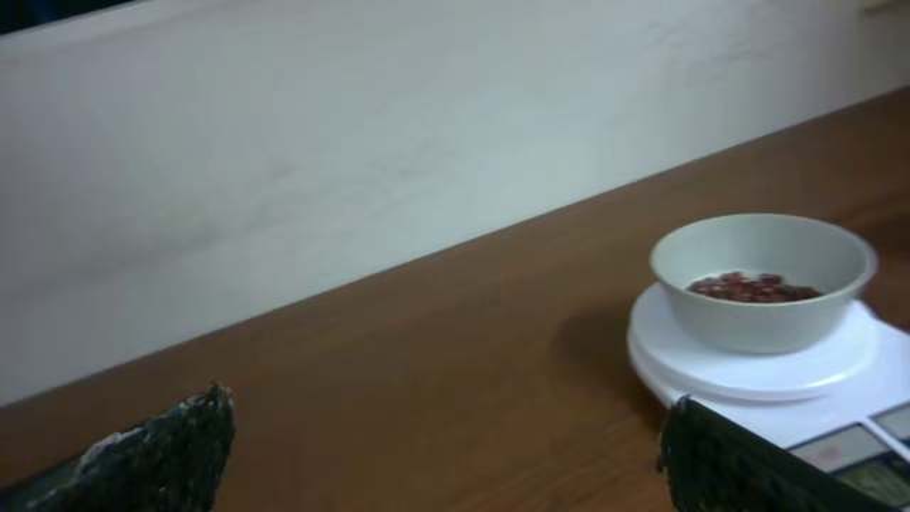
Would you say the bowl at (754, 243) is left or right of the gripper?
Right, that's it.
sideways offset the scale at (819, 397) vs gripper
21.1 centimetres right, more or less.
how far in front of the tool tip is the scale at (819, 397), along the approach
Close to 13.1 centimetres.
Tell me how much farther the gripper must advance to line up with the bowl at (754, 243).
It's 24.4 centimetres.
